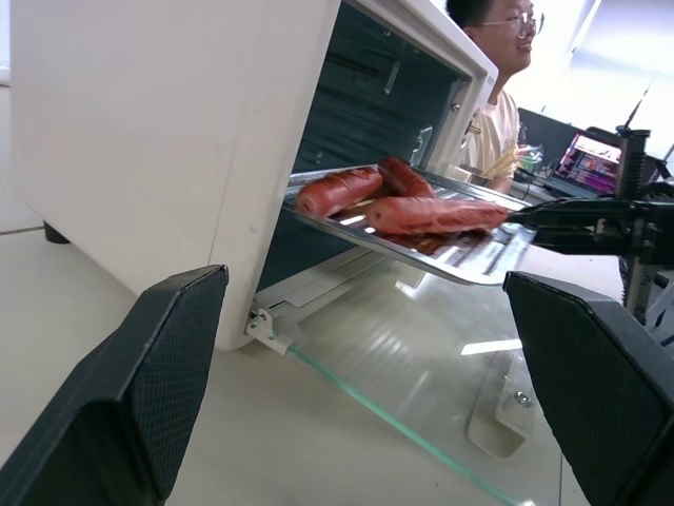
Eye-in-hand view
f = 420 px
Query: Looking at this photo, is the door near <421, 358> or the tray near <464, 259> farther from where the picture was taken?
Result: the door
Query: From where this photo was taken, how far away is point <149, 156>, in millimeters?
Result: 188mm
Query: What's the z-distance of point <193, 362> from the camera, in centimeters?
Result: 7.9cm
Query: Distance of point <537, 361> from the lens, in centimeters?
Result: 8.7cm
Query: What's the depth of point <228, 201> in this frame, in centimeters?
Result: 17.2cm
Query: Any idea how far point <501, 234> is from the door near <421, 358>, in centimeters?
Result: 9.8cm
